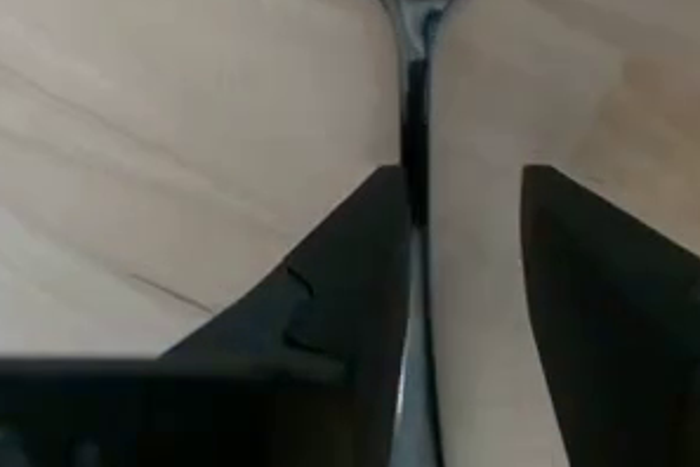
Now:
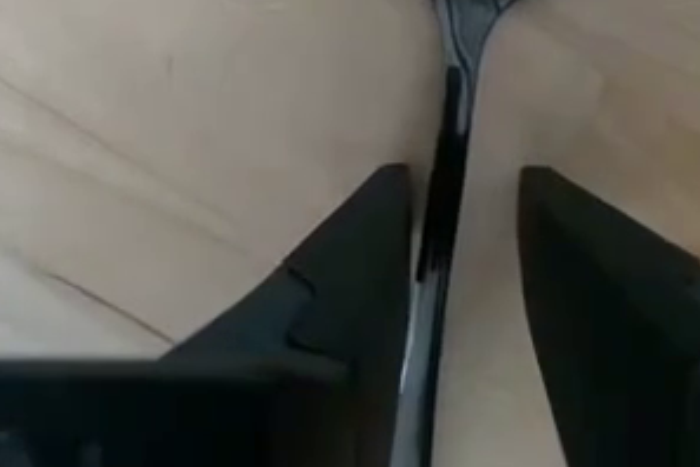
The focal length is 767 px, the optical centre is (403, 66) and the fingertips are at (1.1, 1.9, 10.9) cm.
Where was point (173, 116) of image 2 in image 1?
[214, 119]
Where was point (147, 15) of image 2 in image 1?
[184, 30]
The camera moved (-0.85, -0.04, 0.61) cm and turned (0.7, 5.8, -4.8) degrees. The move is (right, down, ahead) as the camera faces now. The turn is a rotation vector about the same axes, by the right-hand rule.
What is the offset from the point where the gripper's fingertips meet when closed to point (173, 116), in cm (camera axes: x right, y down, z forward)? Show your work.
Same point in image 1: (214, 119)
Lens distortion: small
Without the rotation = (214, 119) rotated by (-0.7, -5.8, 4.8) degrees = (125, 110)
Parallax in x = 125 - 173 = -48 px
Pixels from centre = 125 - 403 = -278 px
Depth = (focal length * move right - pixels from centre * move ahead) / parallax = (767 * (-0.85) - (-278) * 0.61) / (-48) = (-651.95 - (-169.58)) / (-48) = -482.37 / (-48) = 10.0 cm
Right of the camera = (x - centre x) * depth / focal length = (173 - 403) * 10.0 / 767 = -3.0 cm
Down from the camera = (y - centre y) * depth / focal length = (116 - 66) * 10.0 / 767 = 0.7 cm
Offset = (right, down, depth) - fingertips = (-3.0, 0.7, 10.0) - (1.1, 1.9, 10.9) = (-4.1, -1.2, -0.9) cm
Would closing now pinch that exact spot? maybe
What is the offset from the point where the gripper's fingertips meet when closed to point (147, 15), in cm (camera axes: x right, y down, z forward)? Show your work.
Same point in image 1: (184, 30)
Lens distortion: small
Without the rotation = (184, 30) rotated by (-0.7, -5.8, 4.8) degrees = (101, 16)
Parallax in x = 101 - 147 = -46 px
Pixels from centre = 101 - 403 = -302 px
Depth = (focal length * move right - pixels from centre * move ahead) / parallax = (767 * (-0.85) - (-302) * 0.61) / (-46) = (-651.95 - (-184.22)) / (-46) = -467.73 / (-46) = 10.2 cm
Right of the camera = (x - centre x) * depth / focal length = (147 - 403) * 10.2 / 767 = -3.4 cm
Down from the camera = (y - centre y) * depth / focal length = (15 - 66) * 10.2 / 767 = -0.7 cm
Offset = (right, down, depth) - fingertips = (-3.4, -0.7, 10.2) - (1.1, 1.9, 10.9) = (-4.5, -2.6, -0.7) cm
Would closing now pinch that exact spot? no
